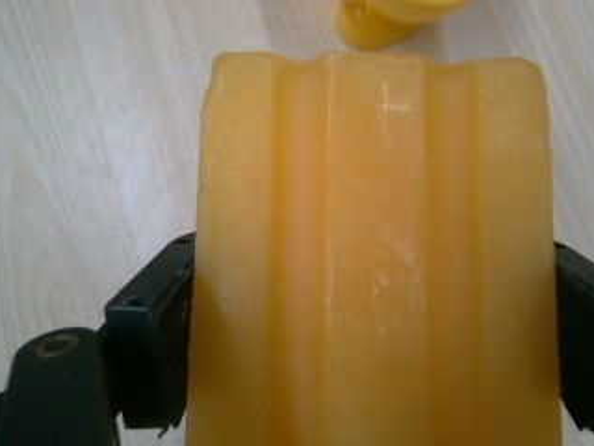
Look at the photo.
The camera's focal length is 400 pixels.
Question: distance camera pixel (489, 407)
Tell me briefly.
Answer: It's roughly 7.0cm from the lens.

Question: Pixel (297, 396) and pixel (69, 134): which of them is farther from the lens? Tell me briefly.
Answer: Pixel (69, 134) is more distant.

Question: Depth estimate for pixel (396, 407), please. Tell me briefly.
Answer: Approximately 6.9cm.

Question: farther from camera: pixel (132, 30) or pixel (255, 277)? Tell me briefly.
Answer: The more distant is pixel (132, 30).

Question: Q: distance between pixel (396, 407) and pixel (69, 134)? Tell me briefly.
Answer: Roughly 17.4cm.

Question: Could you estimate how far pixel (591, 270) is from the camera? Tell me briefly.
Answer: 7.1cm from the camera.

